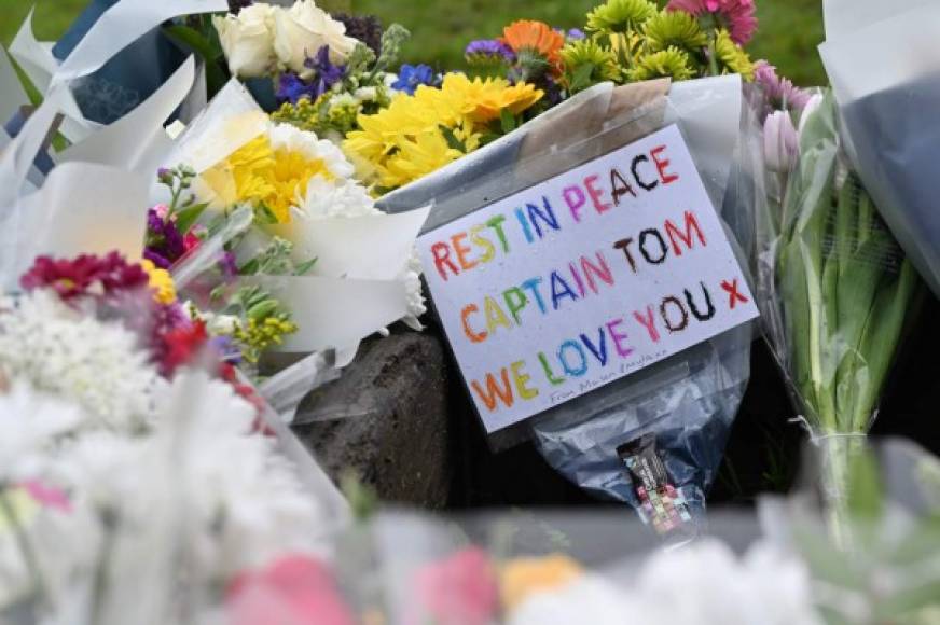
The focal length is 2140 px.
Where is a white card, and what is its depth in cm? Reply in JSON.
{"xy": [583, 278], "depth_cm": 195.7}
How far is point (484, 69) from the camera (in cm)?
215.8
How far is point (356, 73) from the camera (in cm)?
217.8
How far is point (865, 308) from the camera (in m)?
1.968
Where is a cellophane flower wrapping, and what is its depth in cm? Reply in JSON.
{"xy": [676, 384], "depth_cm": 196.4}
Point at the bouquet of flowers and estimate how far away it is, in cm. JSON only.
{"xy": [832, 290], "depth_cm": 197.0}
